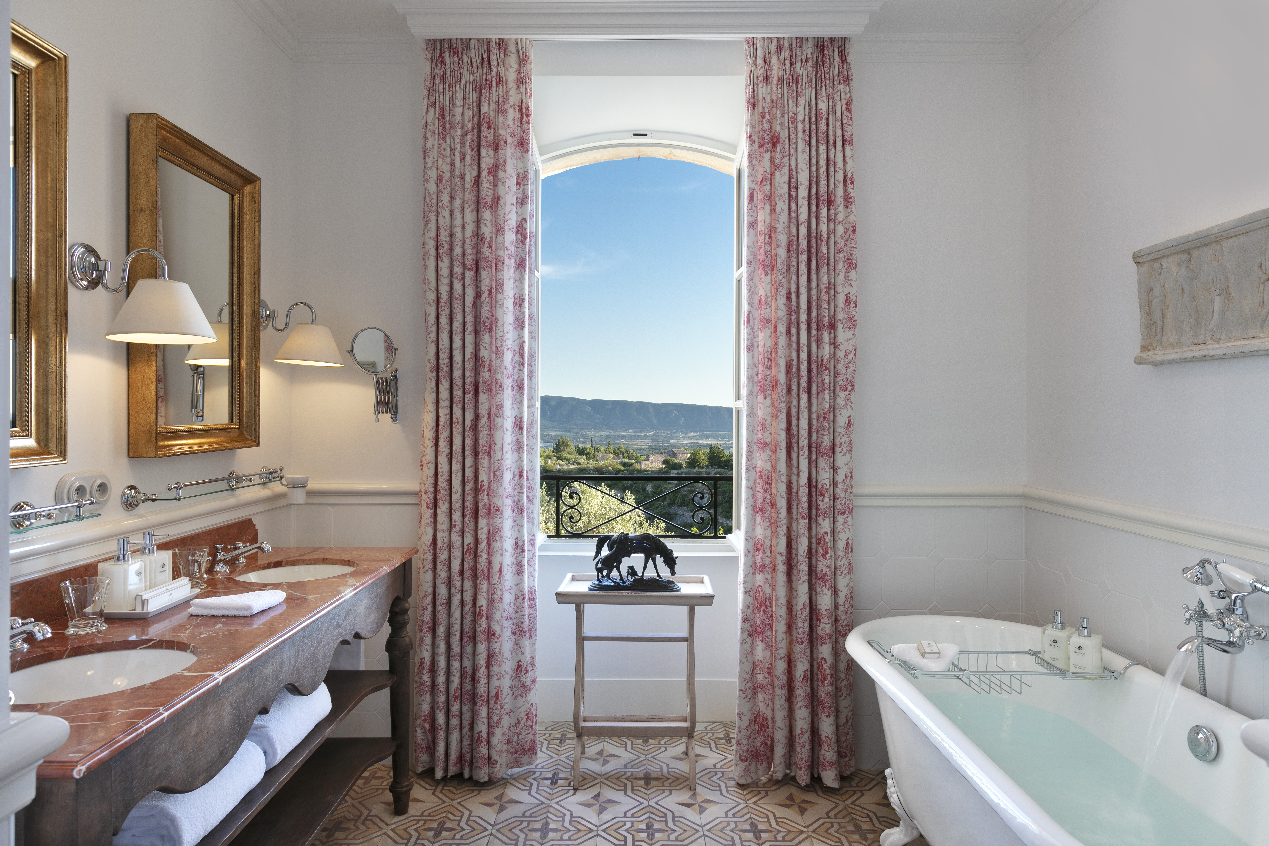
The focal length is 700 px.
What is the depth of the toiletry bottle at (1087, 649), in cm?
208.6
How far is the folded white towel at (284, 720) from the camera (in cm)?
171.5
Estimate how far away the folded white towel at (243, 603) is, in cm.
164.4
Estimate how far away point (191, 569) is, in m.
1.88
